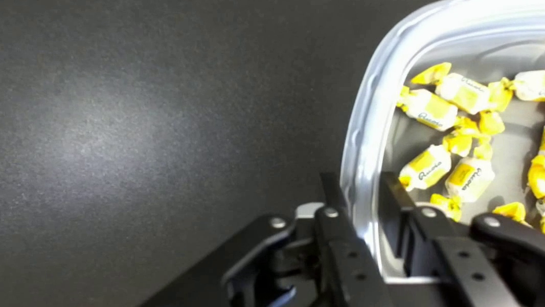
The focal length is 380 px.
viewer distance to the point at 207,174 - 23.0 centimetres.
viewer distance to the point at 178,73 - 22.5 centimetres.
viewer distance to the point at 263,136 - 22.7 centimetres.
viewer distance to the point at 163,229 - 23.4 centimetres.
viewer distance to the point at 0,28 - 22.8 centimetres.
